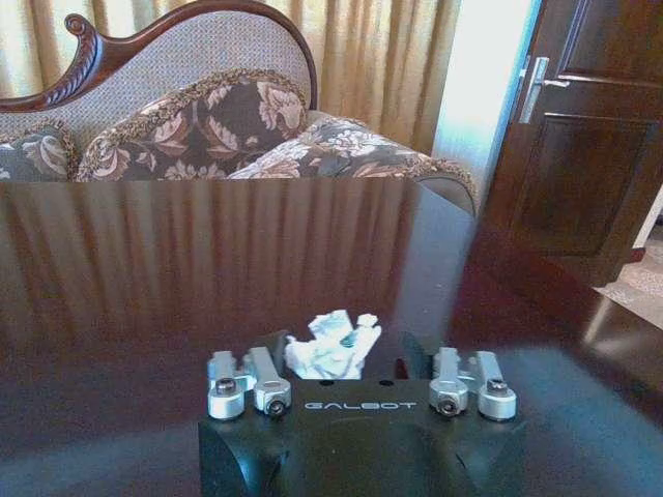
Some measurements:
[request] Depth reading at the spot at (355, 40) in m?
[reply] Its depth is about 2.1 meters.
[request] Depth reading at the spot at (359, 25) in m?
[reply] Its depth is about 2.1 meters.
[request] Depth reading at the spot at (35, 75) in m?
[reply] Its depth is about 1.7 meters.
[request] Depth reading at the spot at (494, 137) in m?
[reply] Its depth is about 1.7 meters.
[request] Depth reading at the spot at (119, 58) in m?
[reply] Its depth is about 1.3 meters.
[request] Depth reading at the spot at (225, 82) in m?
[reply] Its depth is about 1.2 meters.
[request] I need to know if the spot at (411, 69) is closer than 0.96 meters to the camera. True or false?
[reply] false
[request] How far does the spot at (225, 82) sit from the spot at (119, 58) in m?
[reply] I get 0.4 meters.
